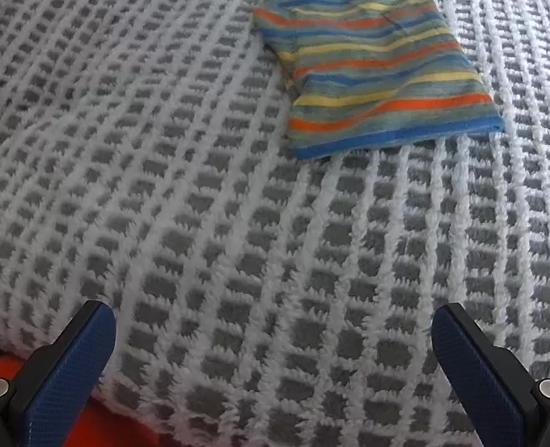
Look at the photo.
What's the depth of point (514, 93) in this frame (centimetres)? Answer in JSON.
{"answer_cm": 35.9}
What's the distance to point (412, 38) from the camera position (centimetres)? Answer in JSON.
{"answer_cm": 37.6}
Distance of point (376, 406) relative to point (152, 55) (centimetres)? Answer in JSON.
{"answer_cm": 41.5}
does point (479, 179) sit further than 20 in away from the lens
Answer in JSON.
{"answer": false}
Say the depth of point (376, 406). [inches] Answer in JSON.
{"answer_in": 9.3}
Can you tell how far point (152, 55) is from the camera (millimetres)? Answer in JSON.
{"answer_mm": 405}
